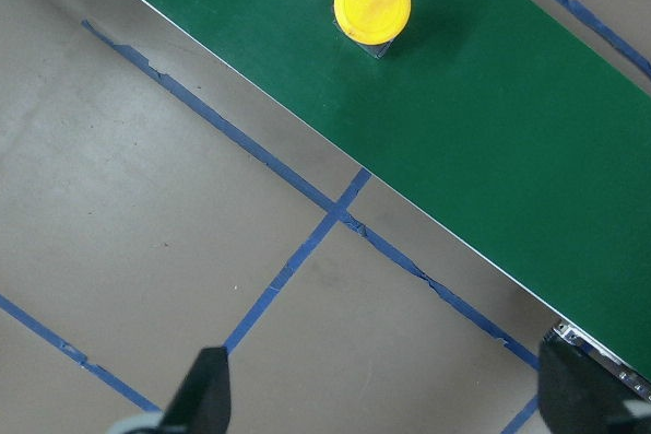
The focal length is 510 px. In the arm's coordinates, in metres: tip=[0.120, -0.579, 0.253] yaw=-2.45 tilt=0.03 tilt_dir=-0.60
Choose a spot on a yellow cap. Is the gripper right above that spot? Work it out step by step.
Yellow cap: at (370, 1)
Where the gripper would land: (361, 216)
Offset right in the picture ≈ 0.005 m
Offset up in the picture ≈ 0.136 m
Picture right, in the arm's axes = (cos(yaw), sin(yaw)) = (cos(-2.45), sin(-2.45)) = (-0.770, -0.638)
Picture up, in the arm's axes = (-sin(yaw), cos(yaw)) = (0.638, -0.770)
Move = offset right × picture right + offset up × picture up = 0.005 × (-0.770, -0.638) + 0.136 × (0.638, -0.770) = (0.083, -0.108) m
Target = tip + move = (0.120, -0.579) + (0.083, -0.108) = (0.203, -0.687) m
Distance to move = √(0.083² + (-0.108)²) = 0.136 m
Lined up (within 0.02 m)? 0.136 ≥ 0.02, so no
